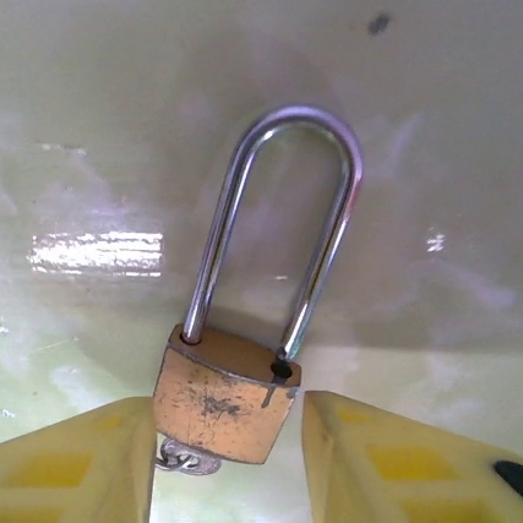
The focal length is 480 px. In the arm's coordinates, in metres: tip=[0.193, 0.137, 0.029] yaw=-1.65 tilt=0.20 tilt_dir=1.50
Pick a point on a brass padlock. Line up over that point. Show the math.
Brass padlock: pixel (225, 388)
Going straight down, the gripper lands at: (236, 385)
Error right in the picture ≈ -0.002 m
Error up in the picture ≈ 0.000 m
Picture right, in the arm's axes = (cos(yaw), sin(yaw)) = (cos(-1.65), sin(-1.65)) = (-0.079, -0.997)
Picture up, in the arm's axes = (-sin(yaw), cos(yaw)) = (0.997, -0.079)
Move = error right * picture right + error up * picture up = -0.002 * (-0.079, -0.997) + 0.000 * (0.997, -0.079) = (0.000, 0.002) m
Target = tip + move = (0.193, 0.137) + (0.000, 0.002) = (0.193, 0.139) m
Distance to move = sqrt(0.000^2 + 0.002^2) = 0.002 m
Already lined up (within 0.02 m)? 0.002 < 0.02, so yes
